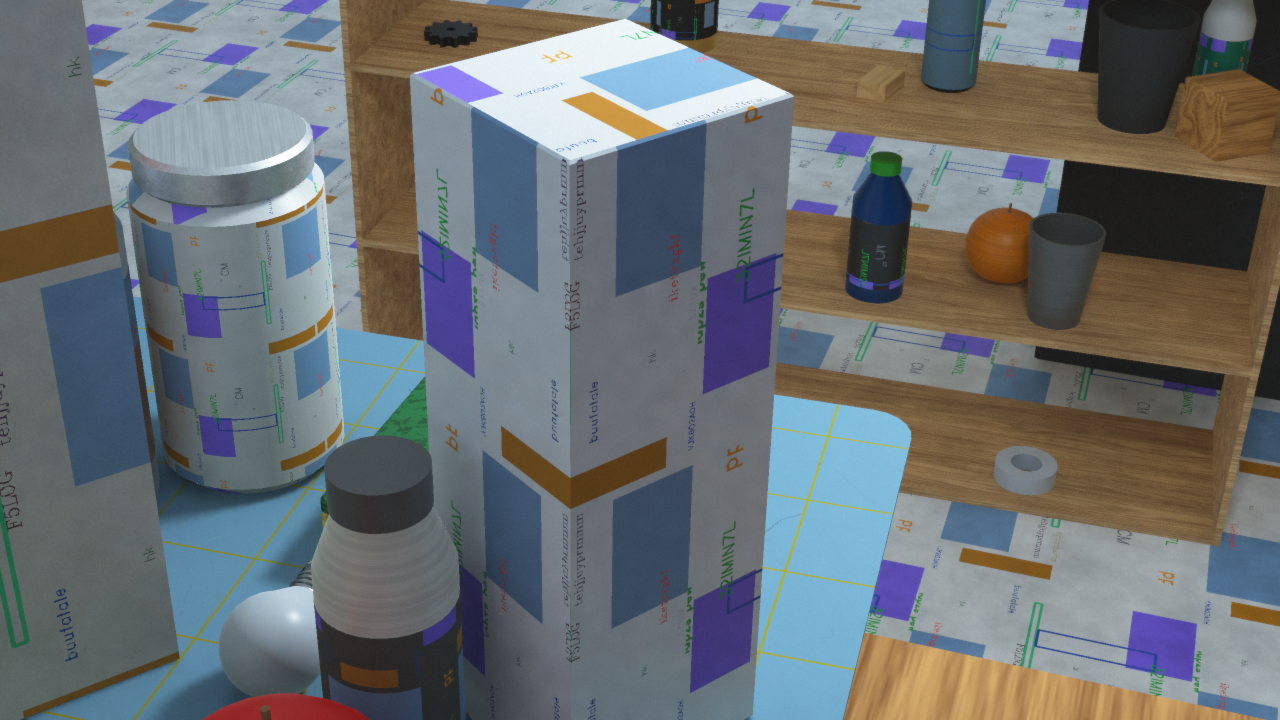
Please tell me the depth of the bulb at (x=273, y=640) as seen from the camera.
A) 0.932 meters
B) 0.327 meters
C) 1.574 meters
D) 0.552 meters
D
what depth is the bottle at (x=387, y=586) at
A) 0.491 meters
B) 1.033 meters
A
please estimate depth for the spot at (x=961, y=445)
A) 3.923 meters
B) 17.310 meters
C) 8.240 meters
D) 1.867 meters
D
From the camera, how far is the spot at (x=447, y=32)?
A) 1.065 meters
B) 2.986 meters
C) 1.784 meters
C
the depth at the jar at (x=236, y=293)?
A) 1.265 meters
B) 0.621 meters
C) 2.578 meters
B
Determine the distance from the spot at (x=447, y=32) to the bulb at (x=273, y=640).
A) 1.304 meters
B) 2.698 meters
A
